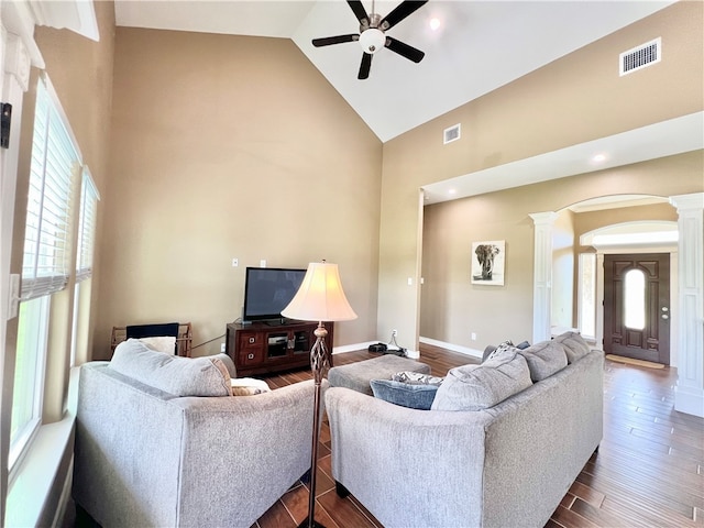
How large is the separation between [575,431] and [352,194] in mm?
4132

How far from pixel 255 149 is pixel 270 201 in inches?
28.5

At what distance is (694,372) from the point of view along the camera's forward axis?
2953mm

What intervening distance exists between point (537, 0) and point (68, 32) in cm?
368

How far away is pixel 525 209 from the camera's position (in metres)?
4.49

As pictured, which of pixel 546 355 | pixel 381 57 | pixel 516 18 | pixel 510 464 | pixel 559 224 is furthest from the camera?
pixel 559 224

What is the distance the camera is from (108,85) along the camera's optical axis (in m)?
2.81

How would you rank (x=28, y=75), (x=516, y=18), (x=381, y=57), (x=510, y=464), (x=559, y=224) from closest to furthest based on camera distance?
(x=28, y=75), (x=510, y=464), (x=516, y=18), (x=381, y=57), (x=559, y=224)

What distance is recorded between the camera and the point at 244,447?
1.30m

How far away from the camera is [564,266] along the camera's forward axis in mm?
5289

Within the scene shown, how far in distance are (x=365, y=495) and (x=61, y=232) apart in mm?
2079

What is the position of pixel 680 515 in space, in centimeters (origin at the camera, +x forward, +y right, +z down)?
(170, 190, 146)

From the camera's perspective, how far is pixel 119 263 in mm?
3209

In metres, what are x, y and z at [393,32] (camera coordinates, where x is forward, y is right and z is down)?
(3.55, 0.50, -2.80)

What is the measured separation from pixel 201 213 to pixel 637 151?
5.00m

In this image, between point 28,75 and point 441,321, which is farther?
point 441,321

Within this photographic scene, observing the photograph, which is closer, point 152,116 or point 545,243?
point 152,116

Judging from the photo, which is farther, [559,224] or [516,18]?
[559,224]

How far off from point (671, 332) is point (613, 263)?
1.36 metres

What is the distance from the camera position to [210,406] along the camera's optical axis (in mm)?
1198

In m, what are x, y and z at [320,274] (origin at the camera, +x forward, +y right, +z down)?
(1.59, -0.17, 0.06)

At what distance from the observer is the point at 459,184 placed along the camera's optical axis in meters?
4.46

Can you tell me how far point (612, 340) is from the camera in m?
5.38
